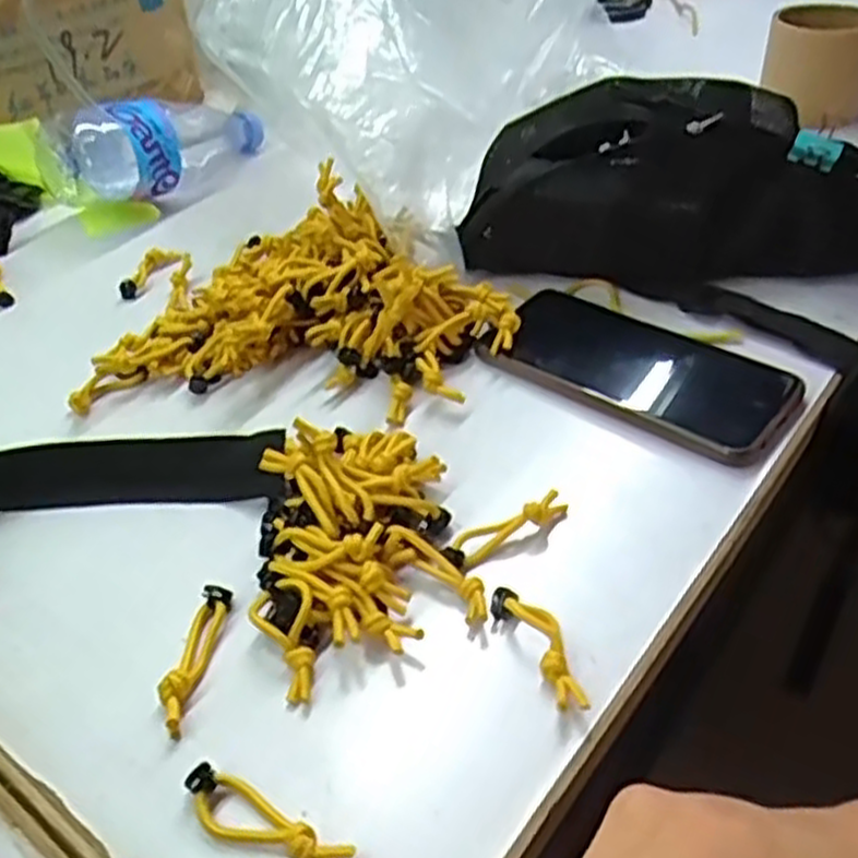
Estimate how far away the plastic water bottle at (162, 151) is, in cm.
66.4
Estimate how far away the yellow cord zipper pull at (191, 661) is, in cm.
32.6
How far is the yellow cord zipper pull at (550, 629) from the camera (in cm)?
32.3
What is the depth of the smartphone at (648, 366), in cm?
44.8
